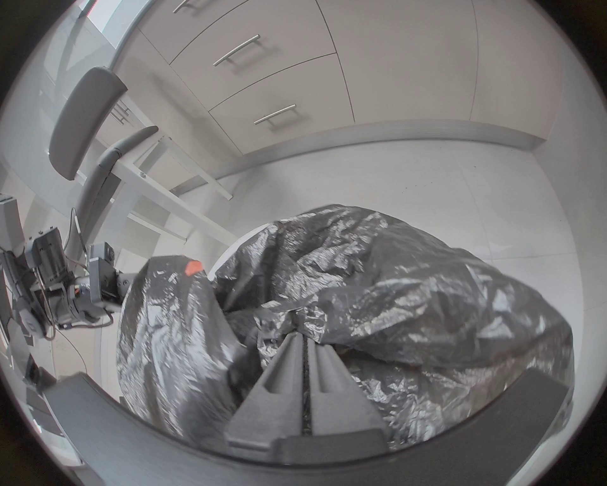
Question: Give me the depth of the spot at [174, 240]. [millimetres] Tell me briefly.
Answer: 790 millimeters, roughly.

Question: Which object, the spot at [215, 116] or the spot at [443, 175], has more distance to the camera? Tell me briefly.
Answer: The spot at [215, 116].

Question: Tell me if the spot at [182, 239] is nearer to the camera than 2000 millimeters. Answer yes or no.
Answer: Yes.

